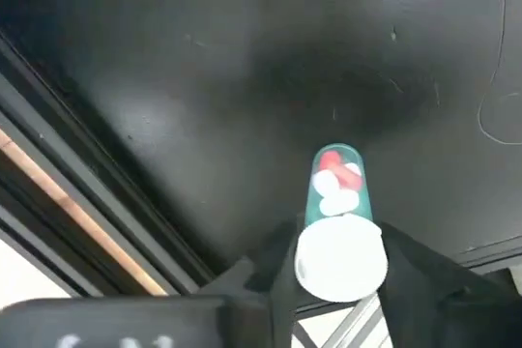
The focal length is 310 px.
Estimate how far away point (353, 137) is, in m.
0.138
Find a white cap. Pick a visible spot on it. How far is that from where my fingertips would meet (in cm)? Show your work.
Where the fingertips would meet: at (336, 231), depth ≈ 11.0 cm
White cap: at (341, 261), depth ≈ 8.4 cm
Forward = object depth − fingertip depth = 8.4 − 11.0 = -2.6 cm
Right of the fingertips ≈ -0.1 cm
Down from the fingertips ≈ 0.4 cm
Straight-line distance = √(forward² + right² + down²) = √((-2.6)² + (-0.1)² + 0.4²) = 2.6 cm
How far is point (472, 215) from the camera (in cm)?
15.5
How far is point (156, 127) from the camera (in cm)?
14.3
